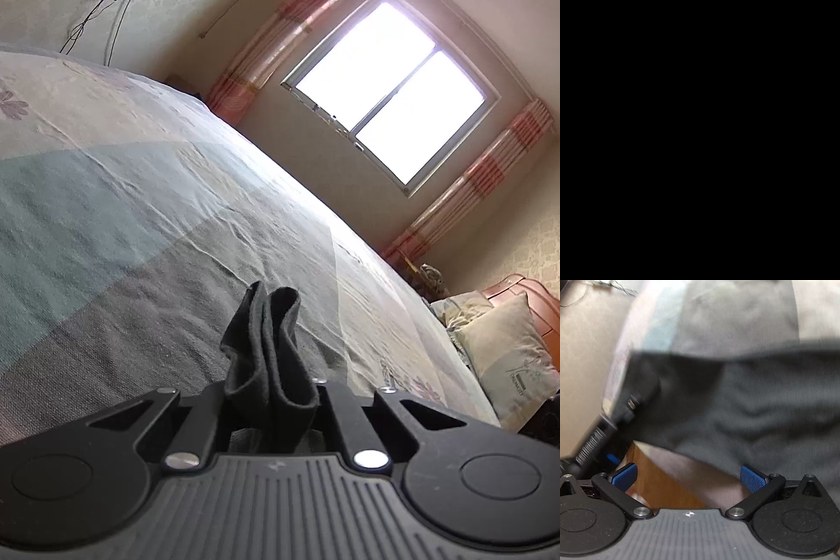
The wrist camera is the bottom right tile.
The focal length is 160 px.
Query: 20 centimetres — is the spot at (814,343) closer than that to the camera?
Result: yes
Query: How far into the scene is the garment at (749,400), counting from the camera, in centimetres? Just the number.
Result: 15.8
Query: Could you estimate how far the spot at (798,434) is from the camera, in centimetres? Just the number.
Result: 11.9
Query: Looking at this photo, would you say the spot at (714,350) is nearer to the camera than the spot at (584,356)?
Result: yes
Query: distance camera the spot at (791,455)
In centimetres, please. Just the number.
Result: 12.2
